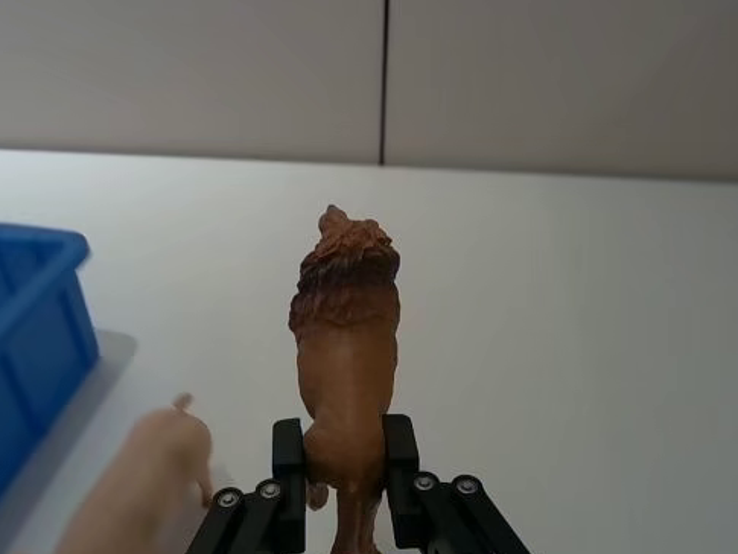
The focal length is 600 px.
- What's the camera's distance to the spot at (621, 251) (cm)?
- ~41.7 cm.
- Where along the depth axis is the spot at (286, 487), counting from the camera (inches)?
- ~6.0 in.
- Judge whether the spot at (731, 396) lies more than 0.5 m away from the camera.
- No.
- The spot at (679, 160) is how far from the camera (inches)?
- ~19.6 in.
